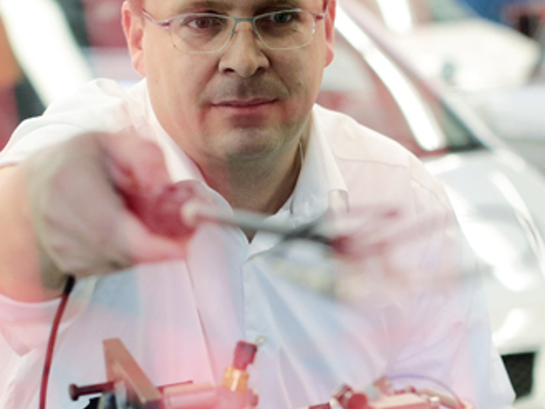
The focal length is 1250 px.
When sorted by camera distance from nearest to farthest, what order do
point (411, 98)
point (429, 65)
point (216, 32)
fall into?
point (216, 32), point (411, 98), point (429, 65)

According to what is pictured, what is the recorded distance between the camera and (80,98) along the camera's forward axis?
0.95 m

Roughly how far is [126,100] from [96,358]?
0.63 ft

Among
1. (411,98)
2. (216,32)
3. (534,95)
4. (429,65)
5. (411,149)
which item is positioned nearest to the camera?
(216,32)

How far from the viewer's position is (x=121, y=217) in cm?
86

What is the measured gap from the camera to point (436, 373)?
104 centimetres

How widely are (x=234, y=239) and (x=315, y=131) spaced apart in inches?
4.4

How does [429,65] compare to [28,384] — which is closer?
[28,384]

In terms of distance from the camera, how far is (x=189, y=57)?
883 mm

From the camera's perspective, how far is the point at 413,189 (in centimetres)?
105

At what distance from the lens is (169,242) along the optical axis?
92 cm

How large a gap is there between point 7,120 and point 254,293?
250 millimetres

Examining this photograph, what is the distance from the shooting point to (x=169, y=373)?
3.09ft

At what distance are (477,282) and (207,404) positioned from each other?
1.12ft

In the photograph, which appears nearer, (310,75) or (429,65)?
(310,75)

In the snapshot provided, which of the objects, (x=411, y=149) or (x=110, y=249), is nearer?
(x=110, y=249)

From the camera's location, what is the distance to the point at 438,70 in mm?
2250

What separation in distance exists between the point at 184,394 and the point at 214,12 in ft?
0.87

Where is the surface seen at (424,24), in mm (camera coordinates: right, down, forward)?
(290, -344, 2362)

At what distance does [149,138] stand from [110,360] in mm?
163

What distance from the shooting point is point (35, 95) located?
3.36ft

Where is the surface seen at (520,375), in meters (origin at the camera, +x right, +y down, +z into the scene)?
(0.27, 0.19, 1.36)

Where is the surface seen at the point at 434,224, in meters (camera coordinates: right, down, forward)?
(0.14, 0.02, 1.06)
